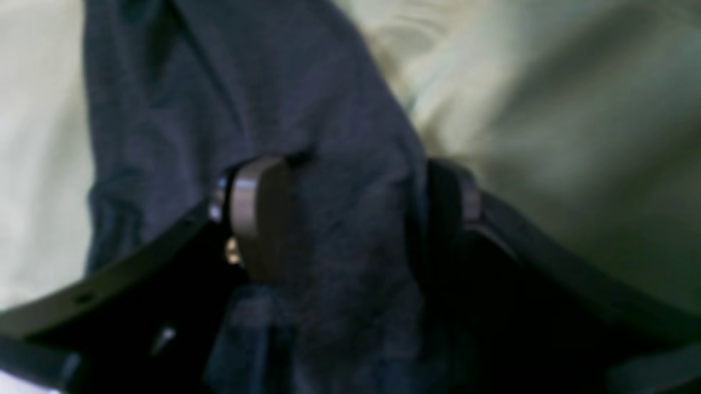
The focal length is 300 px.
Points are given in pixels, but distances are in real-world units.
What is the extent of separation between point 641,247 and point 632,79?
0.061m

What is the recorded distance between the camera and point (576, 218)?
10.9cm

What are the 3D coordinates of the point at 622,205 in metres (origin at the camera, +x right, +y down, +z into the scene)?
(0.097, 0.003, 0.107)

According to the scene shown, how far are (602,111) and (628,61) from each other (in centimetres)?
2.1

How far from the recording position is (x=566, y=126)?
0.111 metres

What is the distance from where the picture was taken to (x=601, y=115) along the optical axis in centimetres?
11.0

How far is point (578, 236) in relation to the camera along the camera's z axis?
10.8cm

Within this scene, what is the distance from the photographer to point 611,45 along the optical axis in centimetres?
11.0

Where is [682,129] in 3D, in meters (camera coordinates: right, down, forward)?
(0.116, -0.024, 0.103)

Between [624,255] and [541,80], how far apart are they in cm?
7.0

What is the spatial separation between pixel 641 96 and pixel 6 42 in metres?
0.323

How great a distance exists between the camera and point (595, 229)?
0.108 m

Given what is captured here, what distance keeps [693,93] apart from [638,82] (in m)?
0.017

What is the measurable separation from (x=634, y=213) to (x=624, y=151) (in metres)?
0.022

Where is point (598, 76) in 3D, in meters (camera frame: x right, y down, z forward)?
(0.092, -0.045, 0.111)

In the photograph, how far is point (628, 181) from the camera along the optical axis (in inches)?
4.20

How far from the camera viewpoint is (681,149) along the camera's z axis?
0.337ft

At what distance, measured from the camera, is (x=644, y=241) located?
0.343ft
